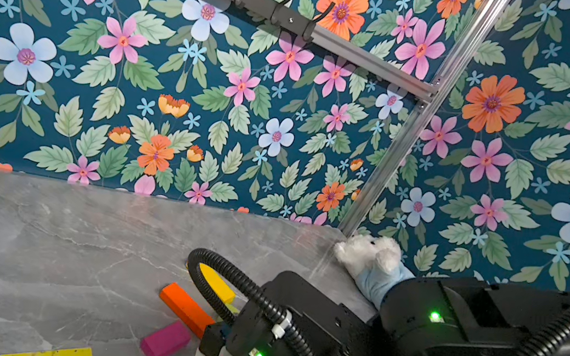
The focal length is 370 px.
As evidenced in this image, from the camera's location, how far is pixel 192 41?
0.618 meters

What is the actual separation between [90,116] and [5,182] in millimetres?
165

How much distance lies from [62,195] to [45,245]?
0.123 m

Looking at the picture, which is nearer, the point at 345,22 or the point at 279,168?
the point at 345,22

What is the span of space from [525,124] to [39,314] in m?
0.879

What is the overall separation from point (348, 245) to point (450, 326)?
0.579m

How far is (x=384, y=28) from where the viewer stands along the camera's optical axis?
0.781 m

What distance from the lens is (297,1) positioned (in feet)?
2.179

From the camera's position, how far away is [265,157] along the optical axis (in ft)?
2.678

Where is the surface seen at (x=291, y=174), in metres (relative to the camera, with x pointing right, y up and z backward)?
(0.008, 0.007, -0.875)

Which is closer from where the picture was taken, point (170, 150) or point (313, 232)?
point (170, 150)

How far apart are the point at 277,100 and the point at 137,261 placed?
1.322ft

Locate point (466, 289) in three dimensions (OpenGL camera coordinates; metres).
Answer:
(0.112, -0.066, -0.253)

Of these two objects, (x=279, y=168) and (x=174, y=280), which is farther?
(x=279, y=168)

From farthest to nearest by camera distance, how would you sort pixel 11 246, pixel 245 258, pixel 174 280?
pixel 245 258, pixel 174 280, pixel 11 246

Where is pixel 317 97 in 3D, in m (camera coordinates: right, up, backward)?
(0.063, 0.160, -0.800)

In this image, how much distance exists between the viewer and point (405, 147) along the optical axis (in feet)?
3.129

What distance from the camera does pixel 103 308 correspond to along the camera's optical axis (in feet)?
1.467

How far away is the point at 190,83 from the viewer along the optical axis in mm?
654

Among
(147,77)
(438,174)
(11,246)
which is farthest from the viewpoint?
(438,174)

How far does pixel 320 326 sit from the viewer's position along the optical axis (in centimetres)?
23.6

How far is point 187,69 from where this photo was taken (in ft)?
2.097

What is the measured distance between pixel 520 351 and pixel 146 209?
59.1 cm
